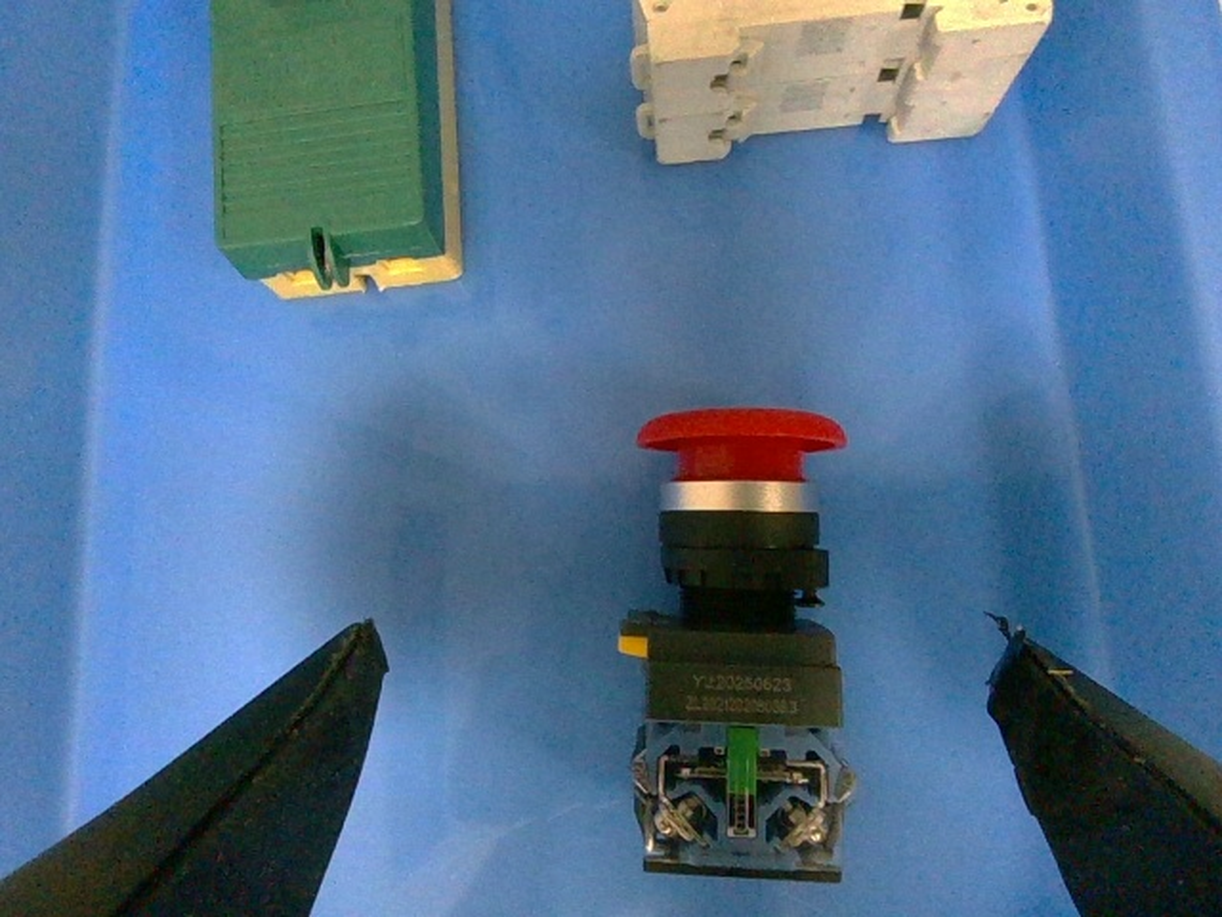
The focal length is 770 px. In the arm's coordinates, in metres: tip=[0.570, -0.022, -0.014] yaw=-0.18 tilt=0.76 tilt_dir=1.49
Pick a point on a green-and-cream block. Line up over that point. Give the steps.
Green-and-cream block: at (335, 142)
Where the gripper would land: (674, 634)
Error right in the picture ≈ -0.068 m
Error up in the picture ≈ 0.094 m
Picture right, in the arm's axes = (cos(yaw), sin(yaw)) = (cos(-0.18), sin(-0.18)) = (0.984, -0.179)
Picture up, in the arm's axes = (-sin(yaw), cos(yaw)) = (0.179, 0.984)
Move = error right × picture right + error up × picture up = -0.068 × (0.984, -0.179) + 0.094 × (0.179, 0.984) = (-0.050, 0.105) m
Target = tip + move = (0.570, -0.022) + (-0.050, 0.105) = (0.520, 0.083) m
Length of the move = √((-0.050)² + 0.105²) = 0.116 m
Lined up to begin with (within 0.02 m)? 0.116 ≥ 0.02, so no
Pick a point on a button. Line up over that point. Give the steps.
Button: at (734, 667)
Where the gripper would land: (674, 634)
Error right in the picture ≈ 0.010 m
Error up in the picture ≈ -0.005 m
Picture right, in the arm's axes = (cos(yaw), sin(yaw)) = (cos(-0.18), sin(-0.18)) = (0.984, -0.179)
Picture up, in the arm's axes = (-sin(yaw), cos(yaw)) = (0.179, 0.984)
Move = error right × picture right + error up × picture up = 0.010 × (0.984, -0.179) + (-0.005) × (0.179, 0.984) = (0.009, -0.007) m
Target = tip + move = (0.570, -0.022) + (0.009, -0.007) = (0.579, -0.029) m
Length of the move = √(0.009² + (-0.007)²) = 0.011 m
Lined up to begin with (within 0.02 m)? 0.011 < 0.02, so yes
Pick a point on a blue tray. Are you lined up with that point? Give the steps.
Blue tray: at (155, 480)
Where the gripper would land: (674, 634)
Error right in the picture ≈ -0.119 m
Error up in the picture ≈ 0.032 m
Picture right, in the arm's axes = (cos(yaw), sin(yaw)) = (cos(-0.18), sin(-0.18)) = (0.984, -0.179)
Picture up, in the arm's axes = (-sin(yaw), cos(yaw)) = (0.179, 0.984)
Move = error right × picture right + error up × picture up = -0.119 × (0.984, -0.179) + 0.032 × (0.179, 0.984) = (-0.111, 0.053) m
Target = tip + move = (0.570, -0.022) + (-0.111, 0.053) = (0.459, 0.031) m
Length of the move = √((-0.111)² + 0.053²) = 0.123 m
Lined up (within 0.02 m)? 0.123 ≥ 0.02, so no
